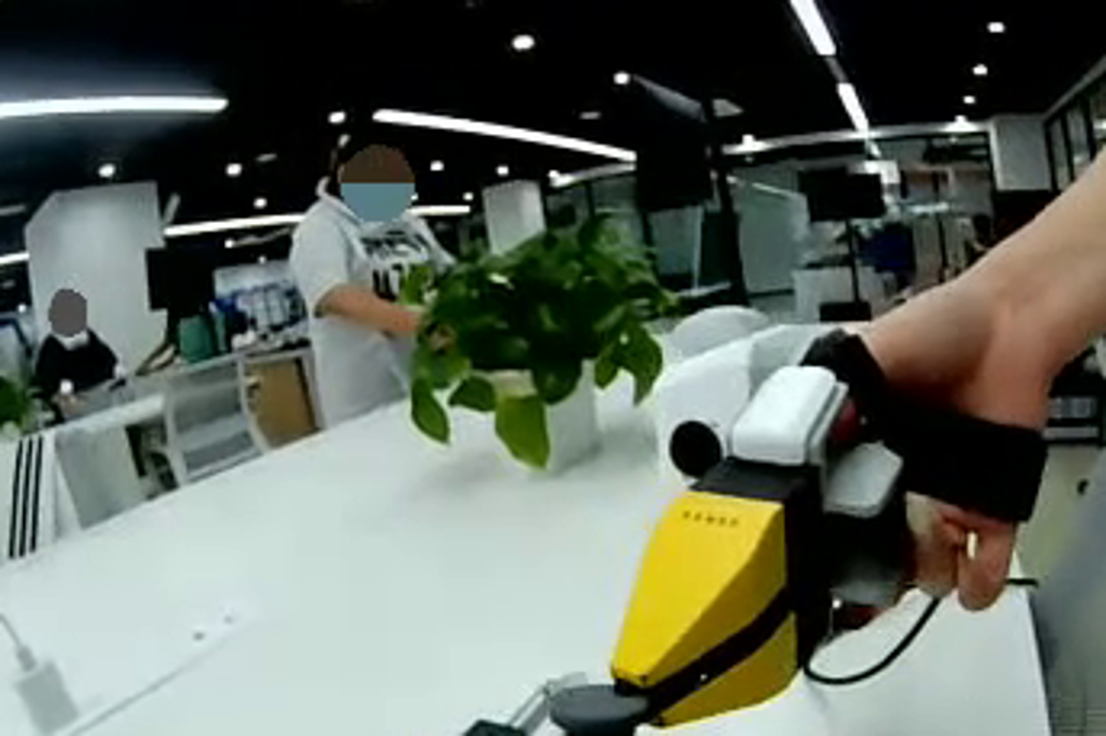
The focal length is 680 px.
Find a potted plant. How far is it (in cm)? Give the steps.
Position in the image: (535, 326)
Edge pixels: (414, 389), (643, 323)
Size in the image = sqrt((643 - 414)^2 + (389 - 323)^2) = 238 px
Real size ≈ 28.8 cm
Distance from the camera = focal length * real size / size in the image = 680 * 28.8 / 238 = 82.3 cm
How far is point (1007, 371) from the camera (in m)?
0.216
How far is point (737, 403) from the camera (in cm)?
23.9
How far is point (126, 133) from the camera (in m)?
3.745
